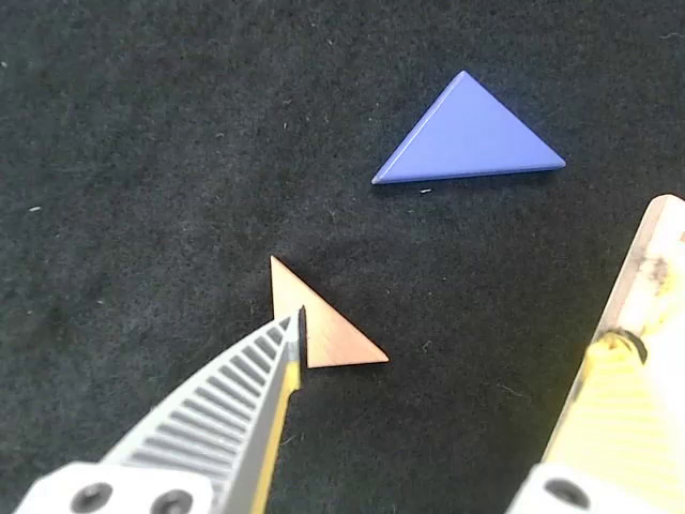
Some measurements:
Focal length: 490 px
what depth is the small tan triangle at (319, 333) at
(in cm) 14.8cm
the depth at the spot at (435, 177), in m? 0.147m
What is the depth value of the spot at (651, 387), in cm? 10.1cm
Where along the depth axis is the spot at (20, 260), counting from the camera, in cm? 14.7cm
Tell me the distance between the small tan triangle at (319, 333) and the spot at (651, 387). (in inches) 3.3in
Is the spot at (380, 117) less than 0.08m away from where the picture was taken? no
